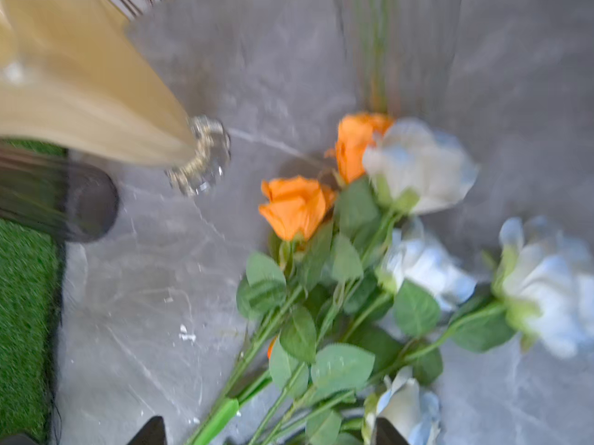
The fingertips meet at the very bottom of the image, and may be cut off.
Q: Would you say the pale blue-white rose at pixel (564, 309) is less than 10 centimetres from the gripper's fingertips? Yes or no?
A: no
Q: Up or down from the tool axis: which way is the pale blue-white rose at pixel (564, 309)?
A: down
